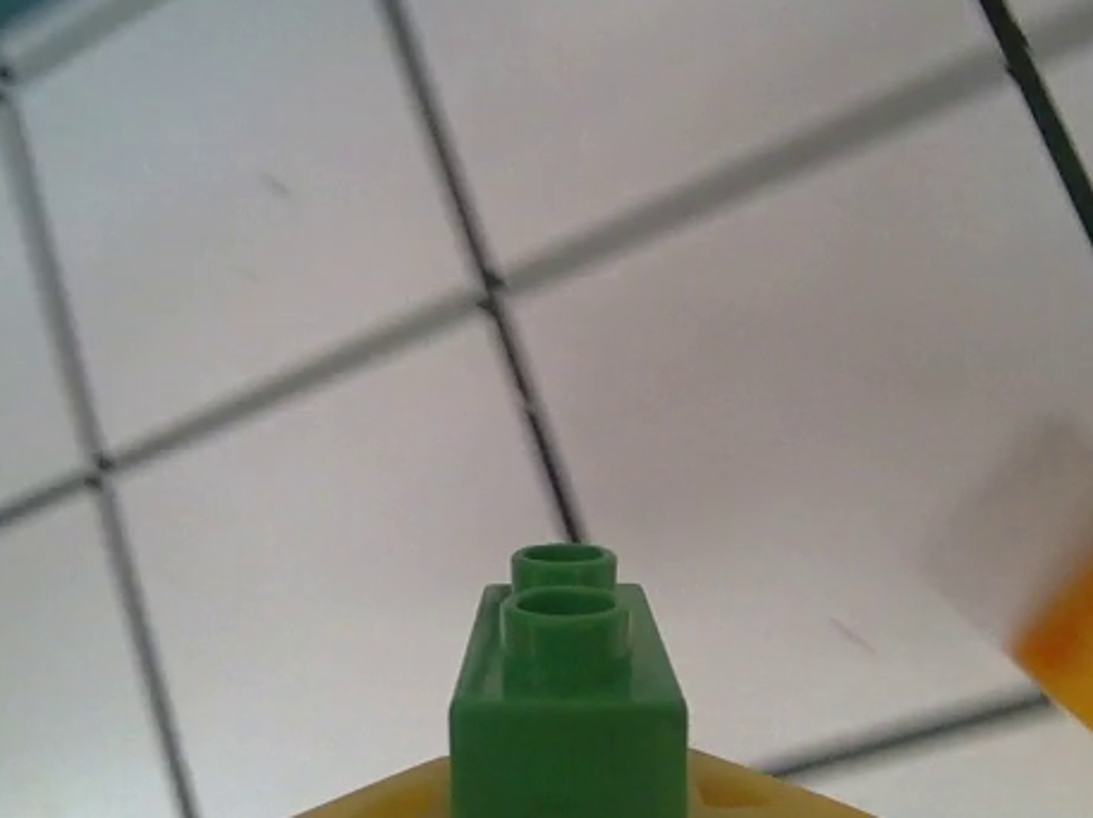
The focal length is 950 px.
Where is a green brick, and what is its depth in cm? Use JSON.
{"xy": [568, 795], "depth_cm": 5.9}
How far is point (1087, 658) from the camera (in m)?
0.12
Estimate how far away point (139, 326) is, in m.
0.21
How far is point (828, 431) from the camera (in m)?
0.16
